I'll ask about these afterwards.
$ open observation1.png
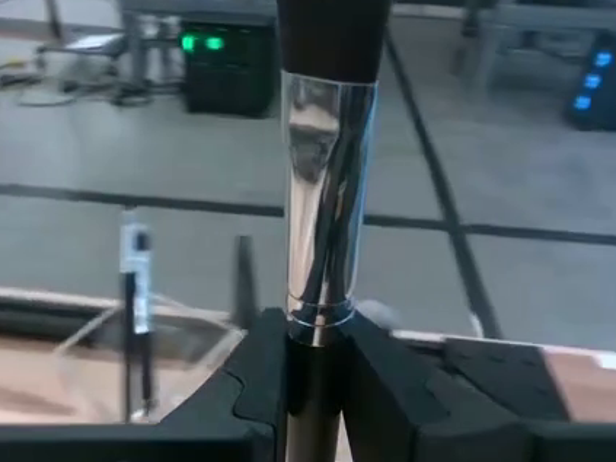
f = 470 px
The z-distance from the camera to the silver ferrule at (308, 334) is 0.09 m.
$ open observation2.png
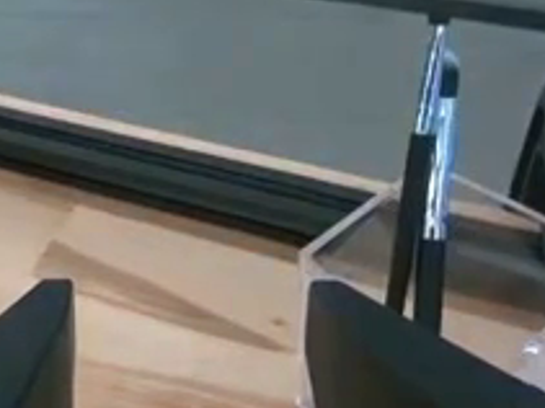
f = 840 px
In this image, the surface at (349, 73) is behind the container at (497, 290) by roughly 1.40 m.
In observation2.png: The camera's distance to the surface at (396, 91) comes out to 1.68 m.
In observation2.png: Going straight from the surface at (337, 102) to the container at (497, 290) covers 1.36 m.
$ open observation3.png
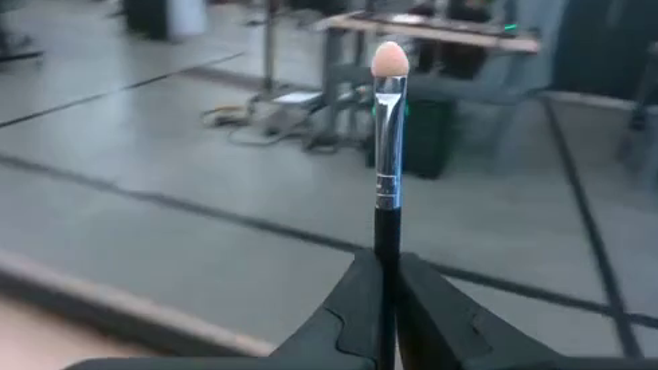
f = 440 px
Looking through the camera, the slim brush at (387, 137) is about 0.10 m away.
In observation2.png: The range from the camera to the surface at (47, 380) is 0.08 m.
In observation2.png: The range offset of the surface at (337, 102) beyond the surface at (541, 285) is 1.35 m.
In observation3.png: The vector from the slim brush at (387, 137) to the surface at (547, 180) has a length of 3.00 m.
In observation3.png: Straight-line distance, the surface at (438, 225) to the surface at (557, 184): 1.07 m.
